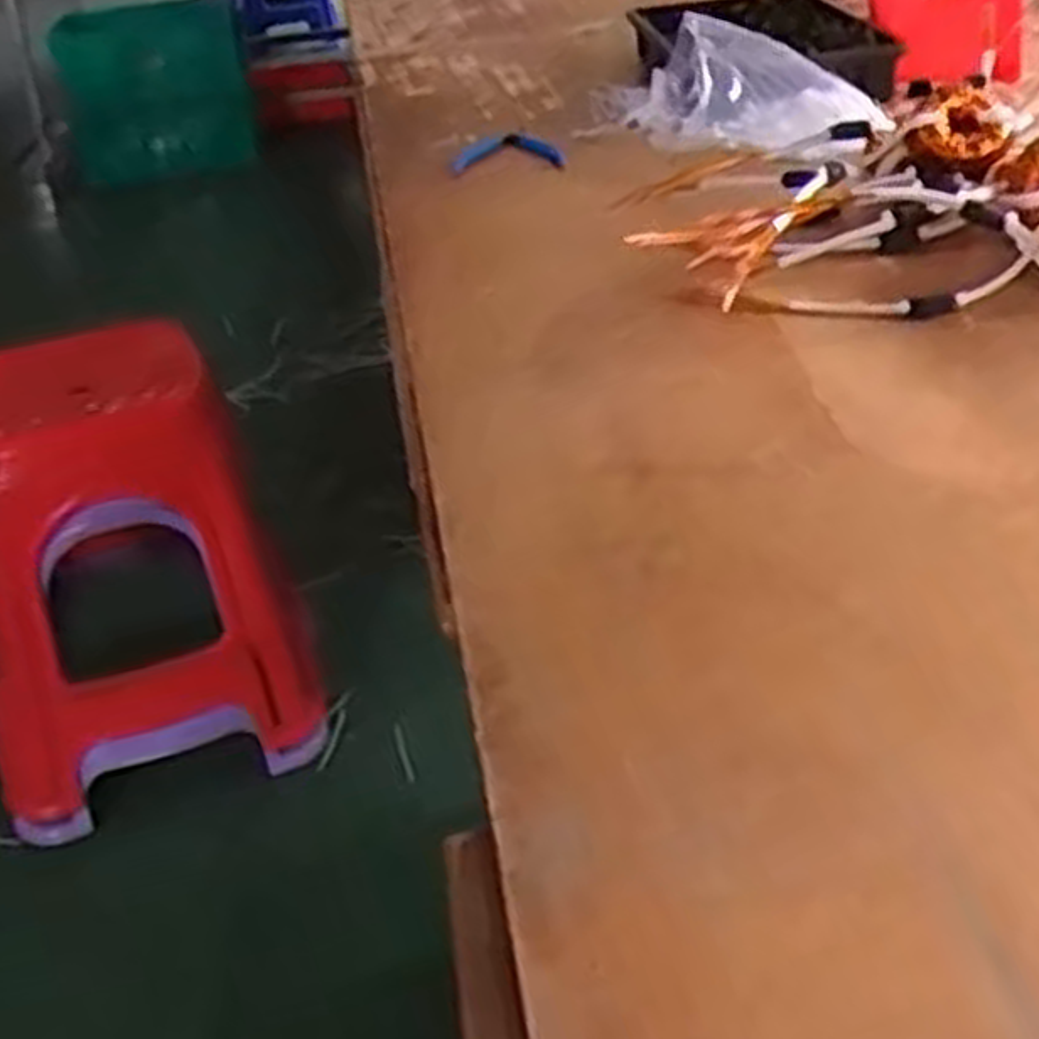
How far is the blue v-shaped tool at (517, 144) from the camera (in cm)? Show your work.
Edge pixels: (451, 164), (565, 160)
True size across the view ≈ 11.8 cm
Size in the image = √((565 - 451)² + (164 - 160)²) = 114 px
Focal length ≈ 1330 px
Distance from the camera = focal length × true size / size in the image = 1330 × 11.8 / 114 = 137.7 cm
